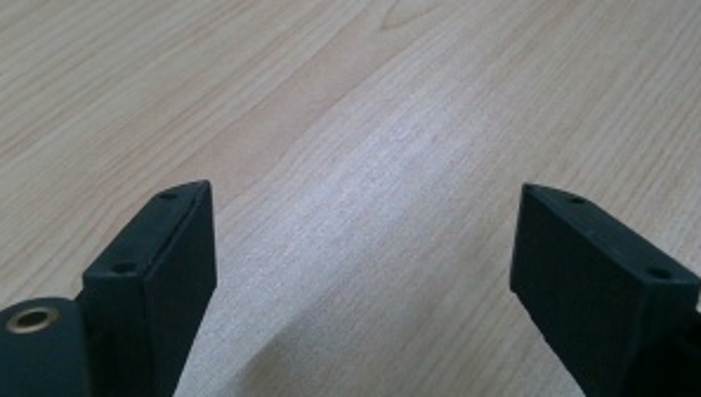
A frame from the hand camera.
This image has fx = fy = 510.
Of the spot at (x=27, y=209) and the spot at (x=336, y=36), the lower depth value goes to the spot at (x=27, y=209).
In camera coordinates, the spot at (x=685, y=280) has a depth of 6.8 cm.
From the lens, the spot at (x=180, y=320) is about 8.0 cm away.
